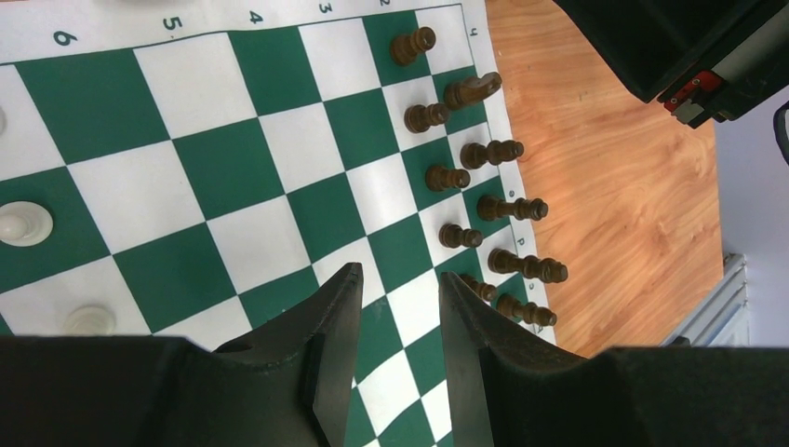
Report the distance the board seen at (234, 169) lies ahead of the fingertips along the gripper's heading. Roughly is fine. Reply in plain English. The approach-axis offset between the TCP and the board seen at (234, 169) is 2 in.
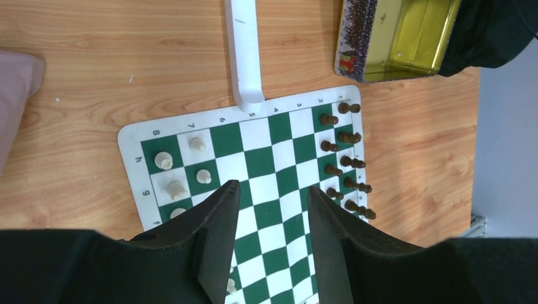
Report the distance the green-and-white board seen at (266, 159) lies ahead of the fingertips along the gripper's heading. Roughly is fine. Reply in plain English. The approach-axis offset between the TCP and the green-and-white board seen at (266, 159) is 6 in.
